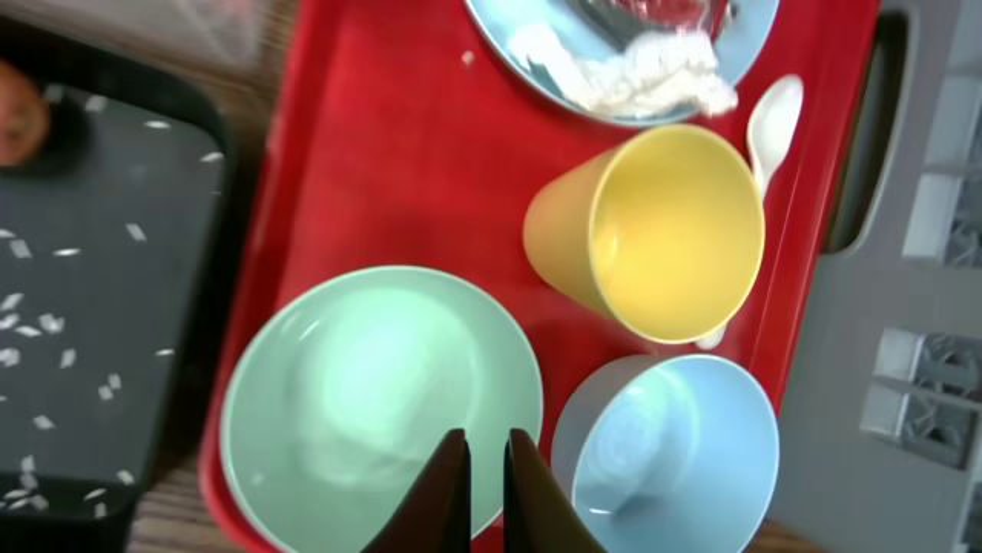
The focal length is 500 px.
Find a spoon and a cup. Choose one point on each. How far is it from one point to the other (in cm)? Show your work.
Spoon: at (766, 115), depth ≈ 27.9 cm
Cup: at (660, 231), depth ≈ 23.4 cm
Gap in the image plane ≈ 10.3 cm
Depth gap = 27.9 - 23.4 = 4.5 cm
Distance = √(gap in the image plane² + depth gap²) = √(10.3² + 4.5²) = 11.2 cm
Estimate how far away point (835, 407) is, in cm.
27.9
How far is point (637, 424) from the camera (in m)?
0.28
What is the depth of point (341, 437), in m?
0.23
